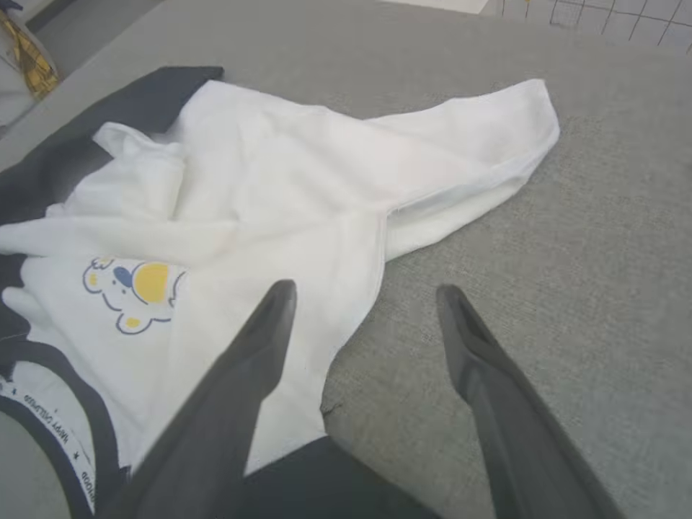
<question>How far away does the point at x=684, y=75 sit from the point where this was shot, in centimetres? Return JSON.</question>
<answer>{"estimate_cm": 21.2}</answer>
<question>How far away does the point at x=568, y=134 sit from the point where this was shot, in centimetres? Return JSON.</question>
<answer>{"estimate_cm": 20.2}</answer>
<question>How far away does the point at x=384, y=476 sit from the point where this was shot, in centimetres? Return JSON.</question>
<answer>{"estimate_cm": 14.9}</answer>
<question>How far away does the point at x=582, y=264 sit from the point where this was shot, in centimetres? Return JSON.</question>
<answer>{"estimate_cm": 16.7}</answer>
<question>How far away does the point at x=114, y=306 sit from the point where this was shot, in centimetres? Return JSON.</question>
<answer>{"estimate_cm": 19.3}</answer>
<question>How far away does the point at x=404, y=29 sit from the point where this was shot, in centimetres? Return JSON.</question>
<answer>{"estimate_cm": 28.3}</answer>
